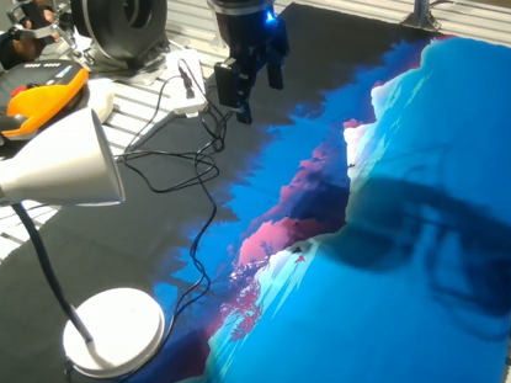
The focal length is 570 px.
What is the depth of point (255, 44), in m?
0.723
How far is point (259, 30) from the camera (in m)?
0.711
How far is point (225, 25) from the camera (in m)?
0.709
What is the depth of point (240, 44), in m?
0.721
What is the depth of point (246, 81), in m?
0.759
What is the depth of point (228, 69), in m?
0.719
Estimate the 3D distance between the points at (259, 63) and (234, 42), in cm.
4.8
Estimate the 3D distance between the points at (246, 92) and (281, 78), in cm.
9.3
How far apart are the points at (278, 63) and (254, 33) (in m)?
0.109
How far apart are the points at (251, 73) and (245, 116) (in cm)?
6.5
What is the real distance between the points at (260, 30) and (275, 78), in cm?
13.6
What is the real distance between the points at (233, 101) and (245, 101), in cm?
2.7
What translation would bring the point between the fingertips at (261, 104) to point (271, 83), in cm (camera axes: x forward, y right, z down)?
2.2, 1.2, -3.6
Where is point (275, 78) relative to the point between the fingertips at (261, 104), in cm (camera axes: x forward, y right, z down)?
1.1, 1.9, -4.1
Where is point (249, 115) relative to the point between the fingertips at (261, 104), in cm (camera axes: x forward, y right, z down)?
-4.1, -1.2, 2.4
